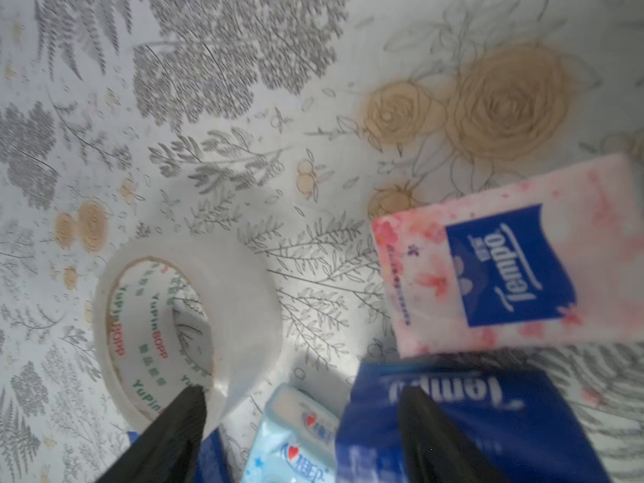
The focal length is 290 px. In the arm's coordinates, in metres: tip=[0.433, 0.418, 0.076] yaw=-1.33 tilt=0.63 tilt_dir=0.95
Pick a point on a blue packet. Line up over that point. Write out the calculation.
Blue packet: pixel (508, 408)
Where the gripper would land: (349, 346)
Offset right in the image: about 0.060 m
Offset up in the image: about 0.004 m
Image right, in the arm's axes = (cos(yaw), sin(yaw)) = (cos(-1.33), sin(-1.33)) = (0.238, -0.971)
Image up, in the arm's axes = (-sin(yaw), cos(yaw)) = (0.971, 0.238)
Move = offset right * image right + offset up * image up = 0.060 * (0.238, -0.971) + 0.004 * (0.971, 0.238) = (0.018, -0.057) m
Goal = tip + move = (0.433, 0.418) + (0.018, -0.057) = (0.451, 0.361) m
Length of the move = sqrt(0.018^2 + (-0.057)^2) = 0.060 m
Lined up to begin with (within 0.02 m)? 0.060 >= 0.02, so no
